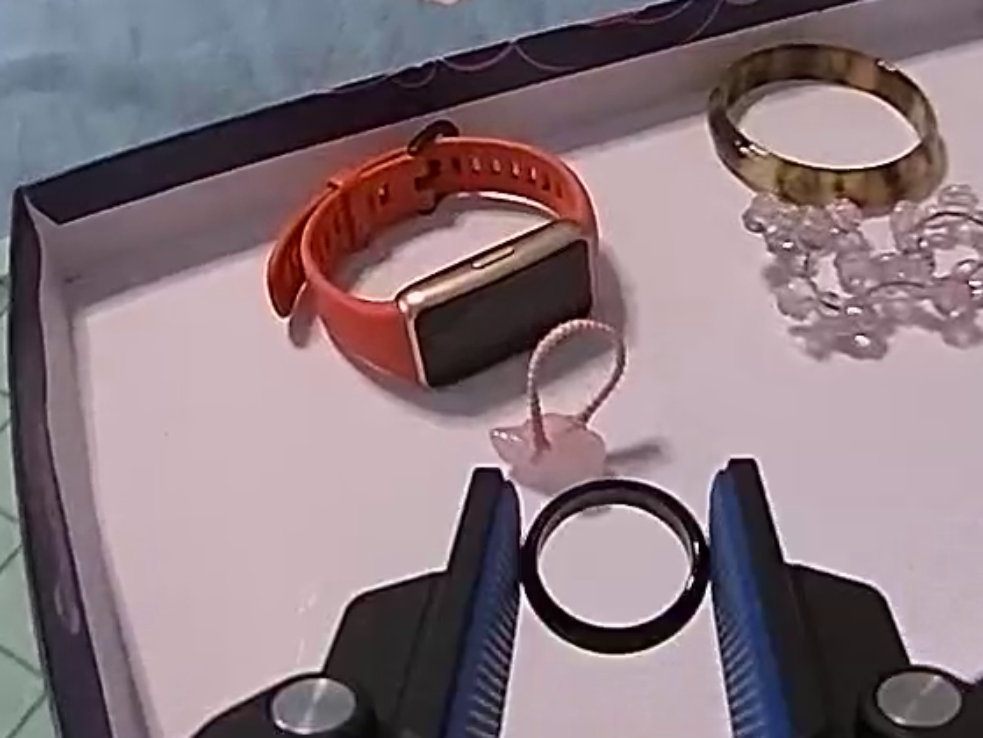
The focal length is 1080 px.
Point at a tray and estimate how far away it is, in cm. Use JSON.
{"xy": [222, 482], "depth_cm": 20.3}
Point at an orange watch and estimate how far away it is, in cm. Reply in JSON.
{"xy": [474, 315], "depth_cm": 21.5}
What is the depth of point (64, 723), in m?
0.134
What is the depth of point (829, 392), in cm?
22.2
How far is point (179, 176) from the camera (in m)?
0.243
